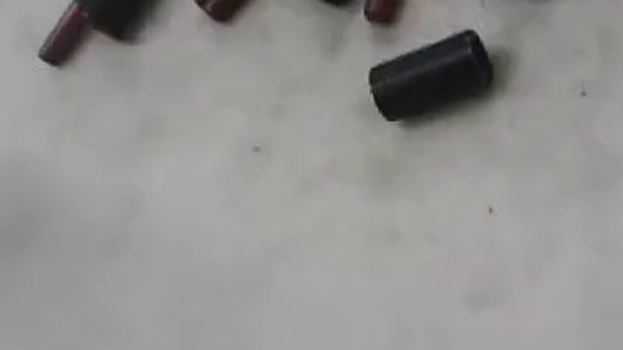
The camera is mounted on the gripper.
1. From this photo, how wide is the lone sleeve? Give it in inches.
0.8 inches
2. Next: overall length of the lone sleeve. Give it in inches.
1.4 inches
